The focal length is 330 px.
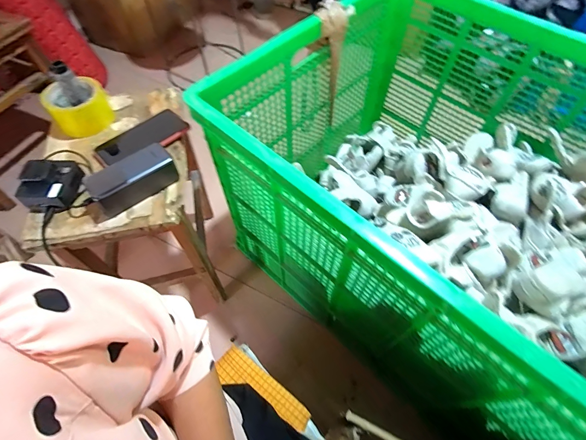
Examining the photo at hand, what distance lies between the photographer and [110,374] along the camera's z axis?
200 mm

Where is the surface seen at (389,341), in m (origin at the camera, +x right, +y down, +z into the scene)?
(0.184, 0.231, 0.626)

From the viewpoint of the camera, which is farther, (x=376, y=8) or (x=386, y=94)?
(x=386, y=94)

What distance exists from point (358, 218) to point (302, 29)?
1.471ft

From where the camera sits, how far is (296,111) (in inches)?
31.78

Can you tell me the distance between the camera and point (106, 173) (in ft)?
1.656

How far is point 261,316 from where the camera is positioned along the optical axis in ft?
2.791

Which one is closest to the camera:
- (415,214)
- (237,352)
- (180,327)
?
(180,327)

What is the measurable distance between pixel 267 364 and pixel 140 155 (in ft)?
1.835

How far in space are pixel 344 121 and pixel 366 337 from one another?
64.4 centimetres

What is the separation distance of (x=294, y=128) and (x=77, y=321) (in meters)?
0.755

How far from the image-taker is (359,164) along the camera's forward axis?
103.1 centimetres

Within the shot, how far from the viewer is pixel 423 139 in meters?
1.025

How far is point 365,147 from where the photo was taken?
3.618ft

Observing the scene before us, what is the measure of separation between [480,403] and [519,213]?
0.395 metres

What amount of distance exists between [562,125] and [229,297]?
91.2 centimetres

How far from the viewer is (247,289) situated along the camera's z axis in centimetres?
90.5

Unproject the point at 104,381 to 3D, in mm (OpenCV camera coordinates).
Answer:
(-111, 95, 194)

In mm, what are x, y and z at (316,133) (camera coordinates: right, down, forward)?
(68, -247, 939)

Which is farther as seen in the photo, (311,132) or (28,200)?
(311,132)

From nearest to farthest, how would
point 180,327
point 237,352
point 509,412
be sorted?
point 180,327
point 509,412
point 237,352

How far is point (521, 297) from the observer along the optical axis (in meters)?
0.502

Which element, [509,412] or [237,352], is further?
[237,352]
